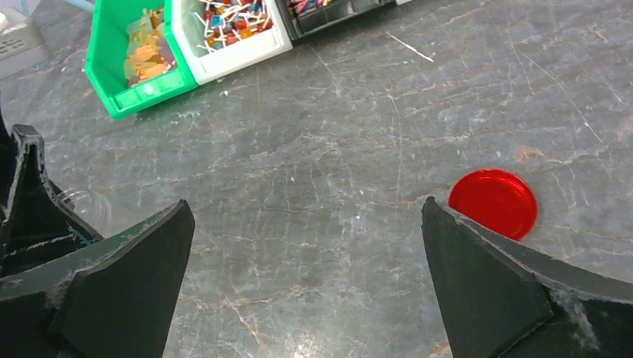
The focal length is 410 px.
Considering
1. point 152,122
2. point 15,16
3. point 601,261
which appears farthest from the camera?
point 152,122

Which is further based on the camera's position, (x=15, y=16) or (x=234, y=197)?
(x=234, y=197)

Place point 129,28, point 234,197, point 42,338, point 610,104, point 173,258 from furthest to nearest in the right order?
1. point 129,28
2. point 234,197
3. point 610,104
4. point 173,258
5. point 42,338

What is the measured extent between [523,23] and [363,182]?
0.225 meters

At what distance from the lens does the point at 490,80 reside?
0.382m

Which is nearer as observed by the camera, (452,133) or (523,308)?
(523,308)

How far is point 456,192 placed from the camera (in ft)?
1.117

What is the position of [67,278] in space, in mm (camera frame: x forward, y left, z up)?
(79, 49, -20)

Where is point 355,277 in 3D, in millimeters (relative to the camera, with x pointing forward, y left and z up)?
(345, -33, -83)

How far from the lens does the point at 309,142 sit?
16.45 inches

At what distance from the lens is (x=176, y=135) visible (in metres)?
0.485

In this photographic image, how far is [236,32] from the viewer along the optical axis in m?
0.494

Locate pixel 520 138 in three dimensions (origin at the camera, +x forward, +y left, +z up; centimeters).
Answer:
(35.0, -17.6, 3.5)

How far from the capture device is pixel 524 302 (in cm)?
8.1

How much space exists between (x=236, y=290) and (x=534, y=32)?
37.5 centimetres

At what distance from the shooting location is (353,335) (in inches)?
12.86

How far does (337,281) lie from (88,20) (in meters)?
0.628

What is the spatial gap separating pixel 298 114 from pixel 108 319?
0.363 meters

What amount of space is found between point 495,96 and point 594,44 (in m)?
0.098

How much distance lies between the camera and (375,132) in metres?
0.398

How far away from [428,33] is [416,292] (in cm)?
27.0

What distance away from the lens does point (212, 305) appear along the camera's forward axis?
37.6cm

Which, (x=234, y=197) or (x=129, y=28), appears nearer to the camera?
(x=234, y=197)
